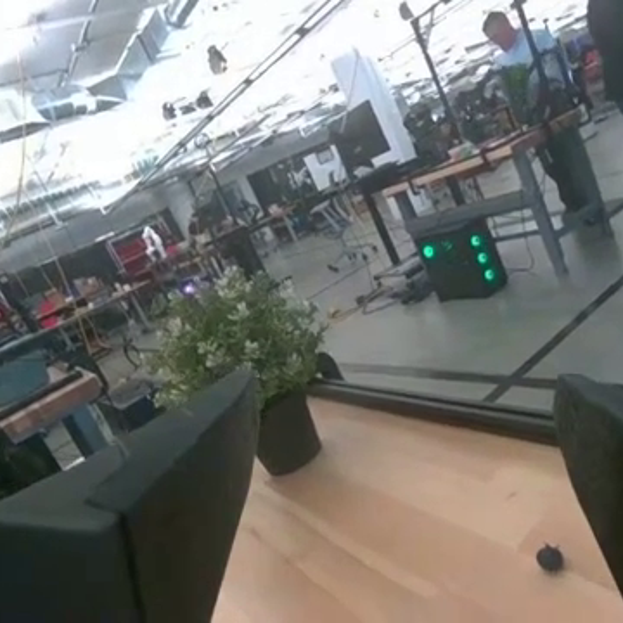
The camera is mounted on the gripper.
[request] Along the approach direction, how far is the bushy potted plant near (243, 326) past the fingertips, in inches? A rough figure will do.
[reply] 15 inches.
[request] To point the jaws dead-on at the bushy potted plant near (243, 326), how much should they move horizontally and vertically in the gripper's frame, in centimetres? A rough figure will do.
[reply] 12 centimetres to the left and 14 centimetres down.
